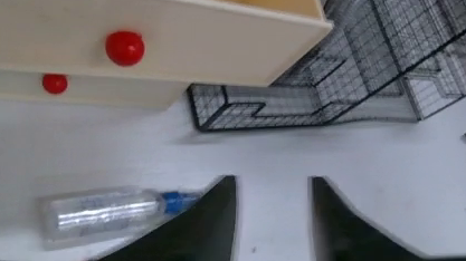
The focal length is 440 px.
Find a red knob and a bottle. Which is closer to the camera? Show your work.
Red knob: at (124, 46), depth ≈ 21.3 cm
Bottle: at (77, 219), depth ≈ 35.9 cm
Compare the depths: 21.3 < 35.9
Answer: red knob
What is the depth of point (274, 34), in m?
0.25
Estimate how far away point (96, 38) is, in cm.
21.2
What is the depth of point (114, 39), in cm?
21.2
